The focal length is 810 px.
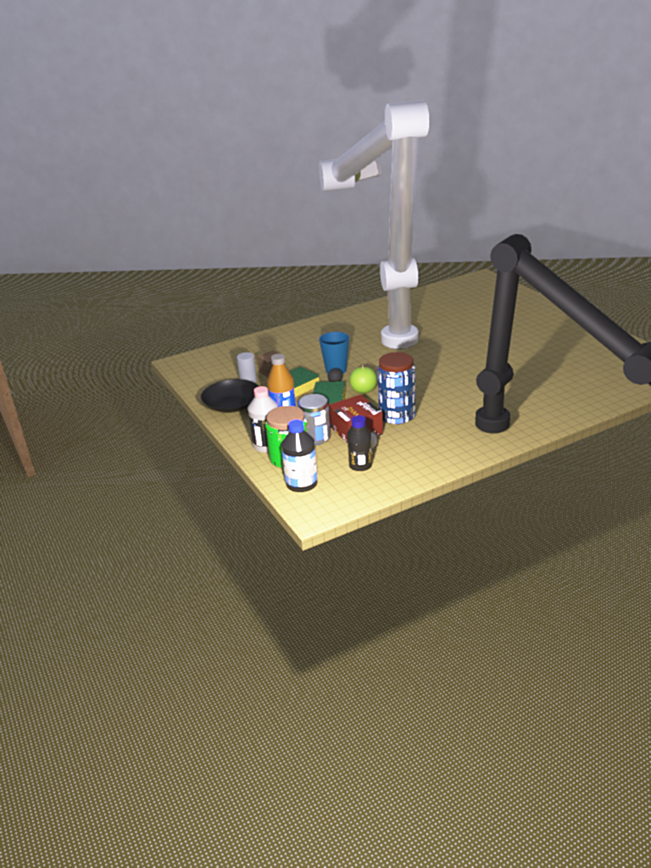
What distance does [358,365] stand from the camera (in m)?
2.179

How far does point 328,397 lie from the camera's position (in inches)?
77.14

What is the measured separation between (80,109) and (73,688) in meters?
3.770

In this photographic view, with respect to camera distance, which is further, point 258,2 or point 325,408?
point 258,2

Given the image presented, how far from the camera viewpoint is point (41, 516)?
3151 millimetres

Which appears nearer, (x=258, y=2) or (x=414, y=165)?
(x=414, y=165)

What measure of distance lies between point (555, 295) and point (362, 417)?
1.511 feet

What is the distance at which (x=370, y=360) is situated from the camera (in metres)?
2.200

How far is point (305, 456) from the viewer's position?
166.1cm

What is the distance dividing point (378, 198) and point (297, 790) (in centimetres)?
381.2

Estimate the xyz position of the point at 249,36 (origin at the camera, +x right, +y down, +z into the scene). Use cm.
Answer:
(-43.1, -225.8, 461.4)

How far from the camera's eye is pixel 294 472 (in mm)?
1680

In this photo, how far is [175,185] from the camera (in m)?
5.108

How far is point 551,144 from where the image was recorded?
4.773 metres

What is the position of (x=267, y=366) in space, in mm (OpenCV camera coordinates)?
(-152, -177, 2129)

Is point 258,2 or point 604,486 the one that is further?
point 258,2

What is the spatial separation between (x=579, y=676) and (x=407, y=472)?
1.016m
